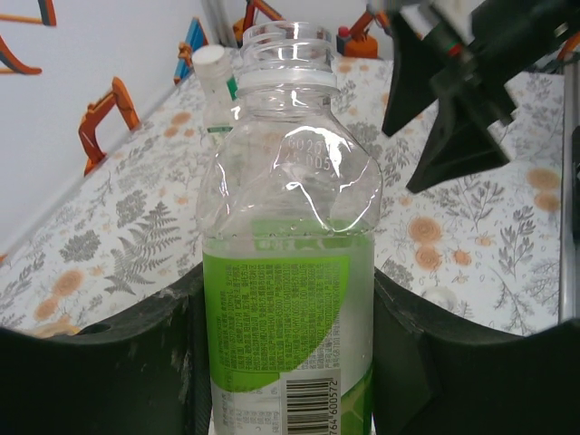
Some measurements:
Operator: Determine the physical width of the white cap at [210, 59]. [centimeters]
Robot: 4.1 cm.
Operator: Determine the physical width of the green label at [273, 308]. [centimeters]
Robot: 3.6 cm.
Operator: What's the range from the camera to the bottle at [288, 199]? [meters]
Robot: 0.094 m.
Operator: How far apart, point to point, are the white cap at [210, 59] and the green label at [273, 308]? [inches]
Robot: 14.4 in.
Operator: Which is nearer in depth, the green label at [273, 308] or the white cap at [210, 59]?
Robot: The green label.
